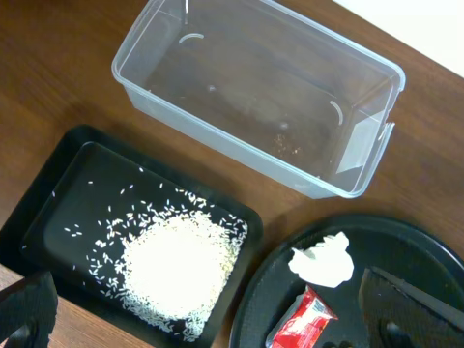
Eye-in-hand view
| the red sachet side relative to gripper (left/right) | right |
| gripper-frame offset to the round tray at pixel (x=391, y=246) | right: 249 millimeters / down: 206 millimeters / forward: 275 millimeters |
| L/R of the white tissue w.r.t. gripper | right |
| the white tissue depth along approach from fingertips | 222 millimeters |
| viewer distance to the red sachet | 383 millimeters |
